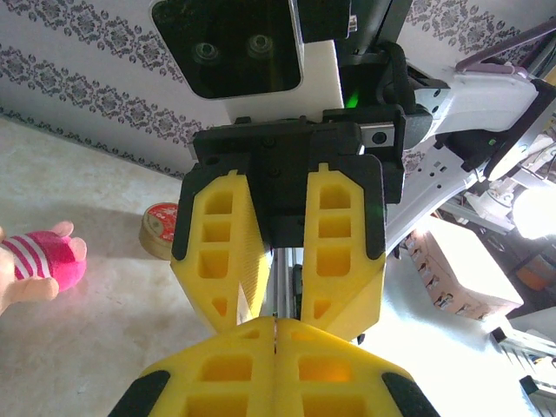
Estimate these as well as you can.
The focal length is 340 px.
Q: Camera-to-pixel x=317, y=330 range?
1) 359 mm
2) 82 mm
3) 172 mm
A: 2
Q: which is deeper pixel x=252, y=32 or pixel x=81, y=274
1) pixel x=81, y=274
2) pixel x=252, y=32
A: 1
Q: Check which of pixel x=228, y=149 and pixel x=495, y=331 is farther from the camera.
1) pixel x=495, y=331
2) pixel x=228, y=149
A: 1
